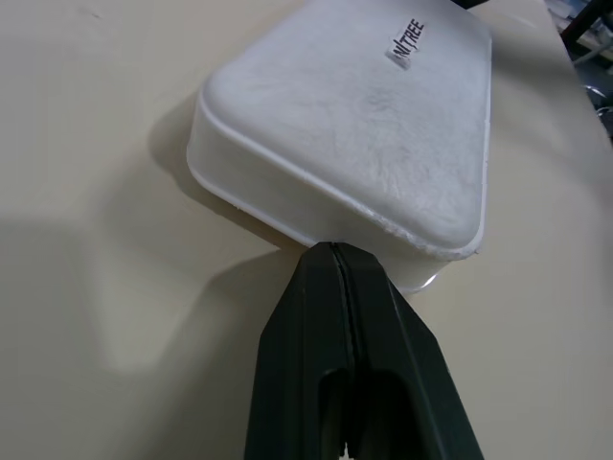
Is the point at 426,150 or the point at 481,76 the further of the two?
the point at 481,76

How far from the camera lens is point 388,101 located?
11.3 centimetres

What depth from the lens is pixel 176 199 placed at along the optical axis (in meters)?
0.107

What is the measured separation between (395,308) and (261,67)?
0.238 feet

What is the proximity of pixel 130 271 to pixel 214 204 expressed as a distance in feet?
0.100

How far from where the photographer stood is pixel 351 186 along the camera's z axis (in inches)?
3.46

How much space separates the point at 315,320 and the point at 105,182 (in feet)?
0.240

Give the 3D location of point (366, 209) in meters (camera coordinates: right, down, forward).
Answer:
(0.014, -0.005, 0.088)

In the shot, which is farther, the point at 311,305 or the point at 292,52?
the point at 292,52

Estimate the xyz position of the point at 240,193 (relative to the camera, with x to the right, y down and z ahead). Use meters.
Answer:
(-0.017, -0.010, 0.098)

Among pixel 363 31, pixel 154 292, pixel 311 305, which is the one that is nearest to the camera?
pixel 311 305

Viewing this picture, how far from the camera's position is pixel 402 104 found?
0.377 feet

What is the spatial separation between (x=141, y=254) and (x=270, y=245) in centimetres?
3.4

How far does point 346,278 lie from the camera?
0.239 ft

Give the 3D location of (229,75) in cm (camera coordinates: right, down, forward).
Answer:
(-1.9, -4.0, 9.5)

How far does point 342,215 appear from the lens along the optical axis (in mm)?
91

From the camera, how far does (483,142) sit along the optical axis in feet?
0.406

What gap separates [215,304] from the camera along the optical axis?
9.4 cm

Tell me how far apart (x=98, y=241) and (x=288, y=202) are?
0.048 meters

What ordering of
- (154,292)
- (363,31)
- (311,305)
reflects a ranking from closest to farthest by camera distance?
(311,305), (154,292), (363,31)

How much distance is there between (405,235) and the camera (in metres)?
0.090

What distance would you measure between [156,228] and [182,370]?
3.7 centimetres
